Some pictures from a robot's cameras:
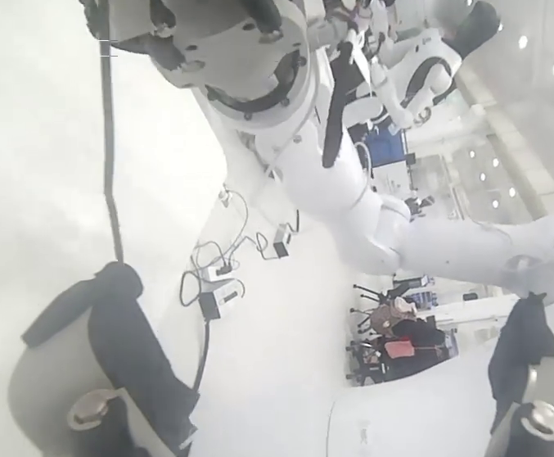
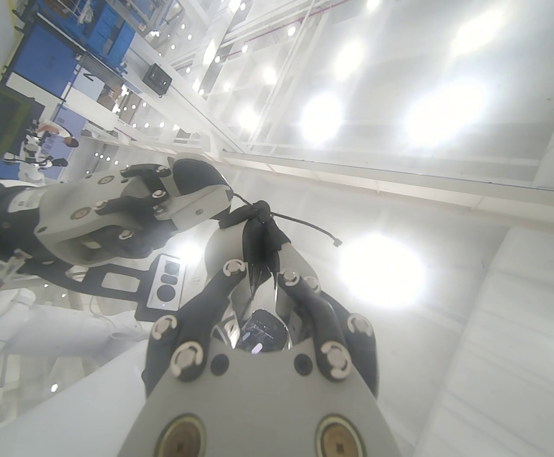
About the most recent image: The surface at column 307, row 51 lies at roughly 386 cm from the camera.
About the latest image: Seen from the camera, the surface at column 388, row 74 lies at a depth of 292 cm.
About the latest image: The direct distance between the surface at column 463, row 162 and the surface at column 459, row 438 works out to 212 cm.
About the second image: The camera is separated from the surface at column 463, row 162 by 179 cm.
